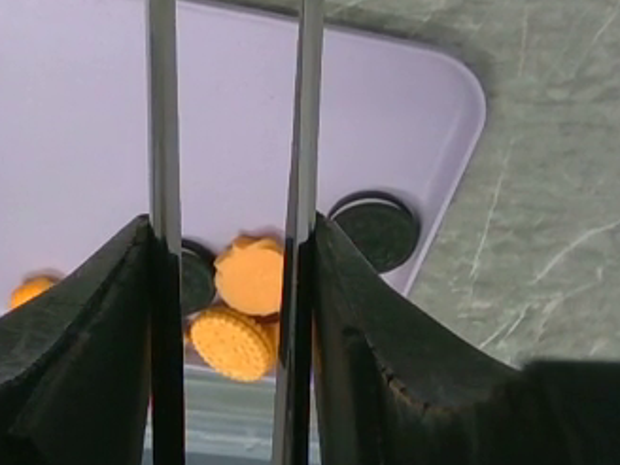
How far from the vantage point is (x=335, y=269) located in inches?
4.45

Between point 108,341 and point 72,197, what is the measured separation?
281 millimetres

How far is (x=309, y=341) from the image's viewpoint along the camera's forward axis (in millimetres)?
131

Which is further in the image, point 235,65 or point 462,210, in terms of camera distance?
point 462,210

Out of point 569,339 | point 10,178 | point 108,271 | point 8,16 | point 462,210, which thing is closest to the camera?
point 108,271

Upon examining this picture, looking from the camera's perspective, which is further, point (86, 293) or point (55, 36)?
point (55, 36)

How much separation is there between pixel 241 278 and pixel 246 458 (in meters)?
0.182

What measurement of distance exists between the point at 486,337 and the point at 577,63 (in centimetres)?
17.6

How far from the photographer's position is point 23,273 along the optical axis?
0.392 m

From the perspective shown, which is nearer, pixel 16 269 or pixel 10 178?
pixel 10 178

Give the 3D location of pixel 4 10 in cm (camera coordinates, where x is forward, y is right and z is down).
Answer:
(29.4, -12.8, -9.2)

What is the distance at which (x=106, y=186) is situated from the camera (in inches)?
14.05

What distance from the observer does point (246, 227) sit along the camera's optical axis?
37.6 centimetres

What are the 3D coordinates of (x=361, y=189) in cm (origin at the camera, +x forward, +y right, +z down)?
(36.3, 2.5, -2.1)

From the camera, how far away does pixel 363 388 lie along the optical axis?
75 mm

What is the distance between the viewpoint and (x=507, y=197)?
37.5 centimetres

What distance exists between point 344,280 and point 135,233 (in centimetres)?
4.3

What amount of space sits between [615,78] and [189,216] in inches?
8.17

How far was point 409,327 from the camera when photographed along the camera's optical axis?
0.302ft

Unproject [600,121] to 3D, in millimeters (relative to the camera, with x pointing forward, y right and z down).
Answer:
(347, 133, -51)

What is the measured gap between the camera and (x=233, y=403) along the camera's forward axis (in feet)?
1.557

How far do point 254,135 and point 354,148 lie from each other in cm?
4.7

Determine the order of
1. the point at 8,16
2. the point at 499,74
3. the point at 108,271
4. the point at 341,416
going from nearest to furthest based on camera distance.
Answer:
the point at 341,416, the point at 108,271, the point at 8,16, the point at 499,74
